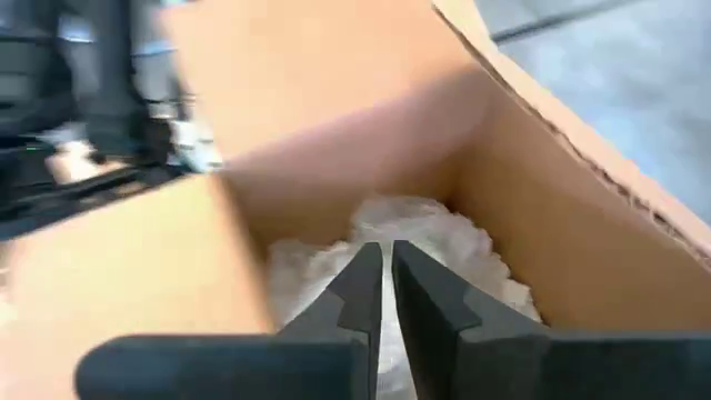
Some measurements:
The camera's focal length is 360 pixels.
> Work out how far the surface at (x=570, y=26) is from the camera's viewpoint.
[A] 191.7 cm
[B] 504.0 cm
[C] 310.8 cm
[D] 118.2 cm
[A] 191.7 cm
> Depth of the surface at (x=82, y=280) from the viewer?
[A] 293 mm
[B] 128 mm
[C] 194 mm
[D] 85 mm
[C] 194 mm
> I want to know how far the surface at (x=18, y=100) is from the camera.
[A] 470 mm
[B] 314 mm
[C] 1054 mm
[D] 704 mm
[B] 314 mm
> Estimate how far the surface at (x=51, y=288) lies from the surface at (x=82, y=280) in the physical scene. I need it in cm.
1.5 cm
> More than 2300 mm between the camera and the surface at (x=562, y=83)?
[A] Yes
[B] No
[B] No
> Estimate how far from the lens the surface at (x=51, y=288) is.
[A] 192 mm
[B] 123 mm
[A] 192 mm
